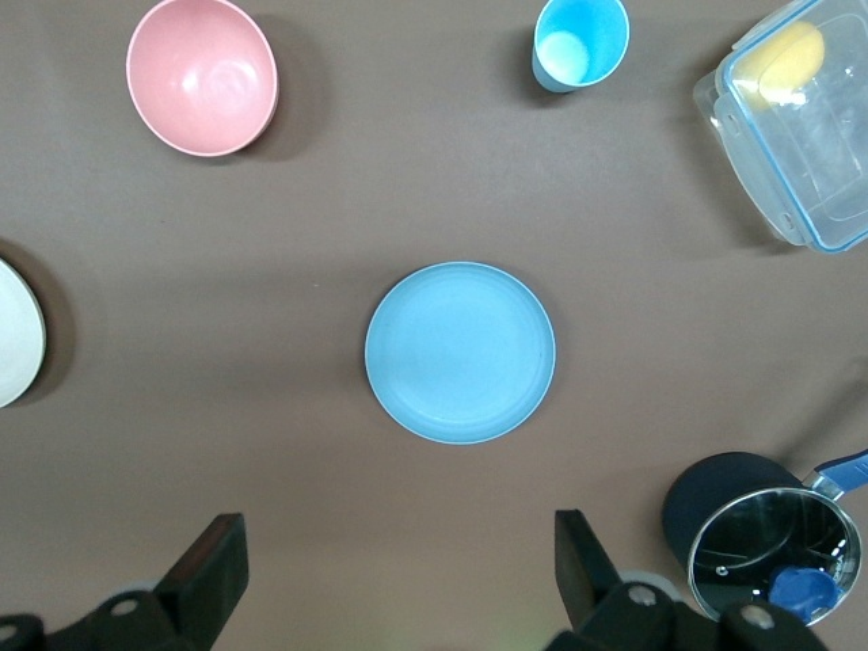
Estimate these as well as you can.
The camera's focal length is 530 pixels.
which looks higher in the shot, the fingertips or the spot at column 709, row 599 the fingertips
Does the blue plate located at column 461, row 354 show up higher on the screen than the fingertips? yes
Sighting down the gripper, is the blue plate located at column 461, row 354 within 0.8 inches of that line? no
